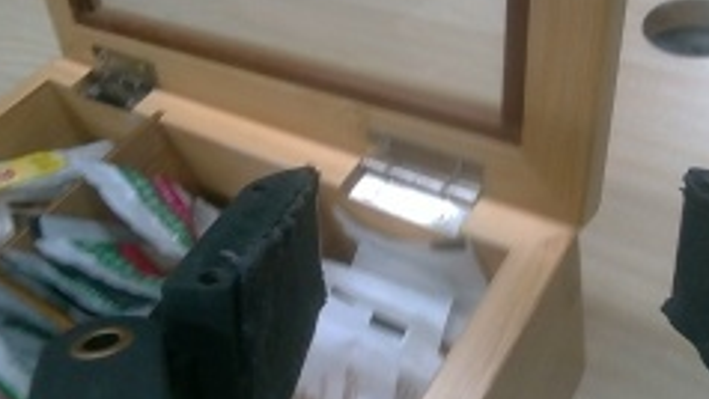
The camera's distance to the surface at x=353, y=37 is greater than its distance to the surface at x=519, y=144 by 3.3 cm.
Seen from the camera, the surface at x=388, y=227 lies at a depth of 18.0 cm.
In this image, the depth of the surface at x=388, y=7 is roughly 17.6 cm.
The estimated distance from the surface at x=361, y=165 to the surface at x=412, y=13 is 4.6 cm.
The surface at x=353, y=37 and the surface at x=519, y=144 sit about 6.2 cm from each other.
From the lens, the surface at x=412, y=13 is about 17.0 cm away.
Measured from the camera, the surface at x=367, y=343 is 16.7 cm away.
